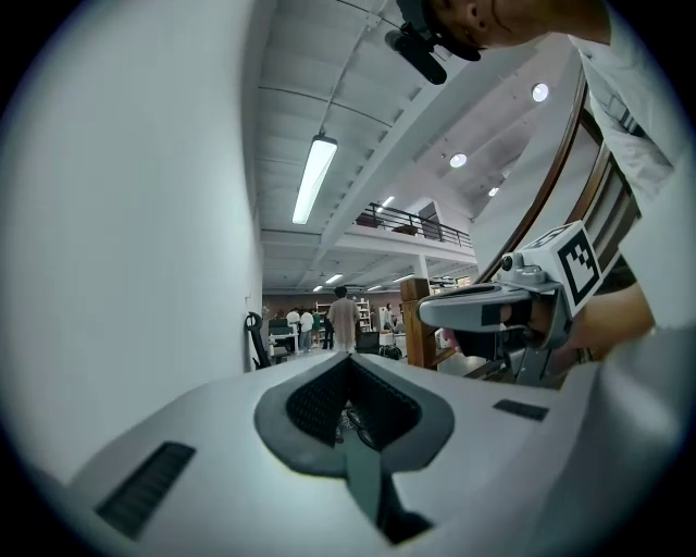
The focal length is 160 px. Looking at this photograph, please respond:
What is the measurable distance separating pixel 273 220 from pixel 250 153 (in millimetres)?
1439

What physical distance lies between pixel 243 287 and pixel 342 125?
1.757 m

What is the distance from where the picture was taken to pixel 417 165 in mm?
4312

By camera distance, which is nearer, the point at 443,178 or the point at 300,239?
the point at 300,239

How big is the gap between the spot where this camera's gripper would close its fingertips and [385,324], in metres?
6.281

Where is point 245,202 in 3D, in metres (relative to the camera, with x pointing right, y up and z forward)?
(-0.937, 0.660, 1.289)

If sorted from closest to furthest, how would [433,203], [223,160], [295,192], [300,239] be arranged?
[223,160] < [295,192] < [300,239] < [433,203]

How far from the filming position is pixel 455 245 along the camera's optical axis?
4896mm

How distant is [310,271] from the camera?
4.670 meters

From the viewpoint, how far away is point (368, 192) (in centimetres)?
174.8

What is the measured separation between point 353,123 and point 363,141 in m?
0.228

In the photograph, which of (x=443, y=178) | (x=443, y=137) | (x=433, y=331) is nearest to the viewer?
(x=433, y=331)

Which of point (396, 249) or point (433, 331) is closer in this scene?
point (433, 331)

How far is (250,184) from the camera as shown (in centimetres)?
137.1

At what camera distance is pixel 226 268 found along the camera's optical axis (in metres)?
0.929

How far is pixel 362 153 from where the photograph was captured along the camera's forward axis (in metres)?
1.464

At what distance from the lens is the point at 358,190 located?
175.7cm

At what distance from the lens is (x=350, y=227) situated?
10.759 ft

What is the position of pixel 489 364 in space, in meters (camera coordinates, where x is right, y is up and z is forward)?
(0.749, -0.476, 0.636)

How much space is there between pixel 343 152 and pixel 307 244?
1908 mm

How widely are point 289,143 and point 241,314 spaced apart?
65.94 inches

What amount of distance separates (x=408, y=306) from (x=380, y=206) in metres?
3.562

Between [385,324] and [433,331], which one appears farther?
[385,324]

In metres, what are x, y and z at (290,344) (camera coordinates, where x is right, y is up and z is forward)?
(-1.944, -2.386, 5.206)

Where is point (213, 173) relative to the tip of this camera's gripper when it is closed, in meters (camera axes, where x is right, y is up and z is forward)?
(-0.606, 0.507, 0.430)

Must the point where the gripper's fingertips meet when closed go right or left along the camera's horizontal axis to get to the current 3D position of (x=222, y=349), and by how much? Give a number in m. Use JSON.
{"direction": "left", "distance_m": 0.735}

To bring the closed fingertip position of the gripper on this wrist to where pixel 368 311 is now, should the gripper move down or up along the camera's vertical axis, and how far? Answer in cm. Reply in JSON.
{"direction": "down", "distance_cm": 136.1}
